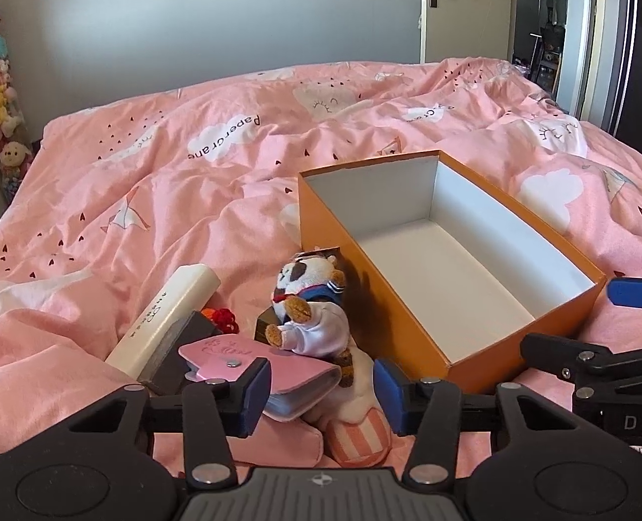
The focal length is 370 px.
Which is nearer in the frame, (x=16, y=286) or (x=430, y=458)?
(x=430, y=458)

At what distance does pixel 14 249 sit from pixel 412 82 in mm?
1199

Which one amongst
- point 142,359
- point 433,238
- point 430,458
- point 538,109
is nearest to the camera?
point 430,458

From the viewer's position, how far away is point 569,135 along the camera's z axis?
0.629m

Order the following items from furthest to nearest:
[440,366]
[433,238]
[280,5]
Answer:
1. [280,5]
2. [433,238]
3. [440,366]

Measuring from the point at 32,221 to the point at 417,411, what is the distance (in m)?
0.742

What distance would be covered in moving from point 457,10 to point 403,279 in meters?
2.191

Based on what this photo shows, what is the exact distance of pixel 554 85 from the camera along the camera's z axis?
3.250 m

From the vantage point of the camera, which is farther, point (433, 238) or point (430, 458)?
point (433, 238)

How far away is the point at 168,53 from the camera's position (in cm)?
163.0

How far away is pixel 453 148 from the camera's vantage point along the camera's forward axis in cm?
57.7

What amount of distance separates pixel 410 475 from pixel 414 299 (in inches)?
15.22

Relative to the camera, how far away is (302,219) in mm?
459

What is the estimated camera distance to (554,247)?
34.5cm

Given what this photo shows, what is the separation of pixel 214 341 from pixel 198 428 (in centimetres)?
20.9

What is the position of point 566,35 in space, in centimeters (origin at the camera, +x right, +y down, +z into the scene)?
(228.0, -214.5, 241.6)

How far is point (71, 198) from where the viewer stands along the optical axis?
0.610m

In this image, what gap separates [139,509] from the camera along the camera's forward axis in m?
0.045

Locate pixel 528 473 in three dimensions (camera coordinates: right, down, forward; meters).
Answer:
(0.039, 0.039, 0.052)

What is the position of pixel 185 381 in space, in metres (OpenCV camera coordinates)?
(-0.108, 0.096, 0.271)

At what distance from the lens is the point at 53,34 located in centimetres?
127.8

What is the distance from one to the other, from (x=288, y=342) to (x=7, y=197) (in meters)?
2.087

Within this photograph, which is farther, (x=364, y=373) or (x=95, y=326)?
(x=95, y=326)
